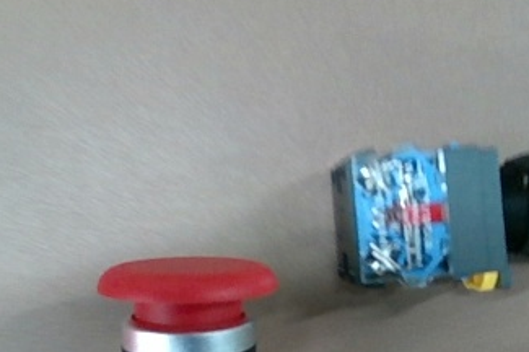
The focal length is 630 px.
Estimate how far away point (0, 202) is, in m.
0.18
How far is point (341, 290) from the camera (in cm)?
18.7
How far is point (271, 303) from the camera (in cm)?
18.5
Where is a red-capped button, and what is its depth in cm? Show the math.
Pixel: (179, 294)
Edges: (101, 294), (269, 294)
Apparent span = 269 - 101 = 168 px
True span ≈ 3.5 cm
Depth = focal length · true span / apparent span = 630 · 3.5 / 168 = 13.1 cm
